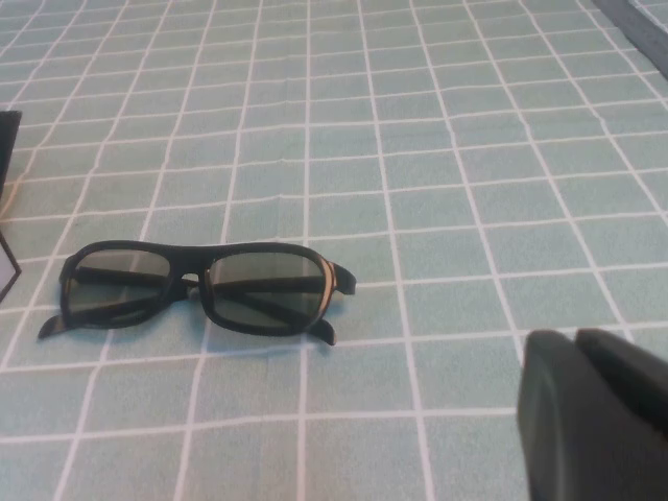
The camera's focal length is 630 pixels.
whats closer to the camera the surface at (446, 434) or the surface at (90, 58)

surface at (446, 434)

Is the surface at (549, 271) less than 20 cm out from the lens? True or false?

False.

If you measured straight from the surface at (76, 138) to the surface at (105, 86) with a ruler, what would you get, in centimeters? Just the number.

9.1

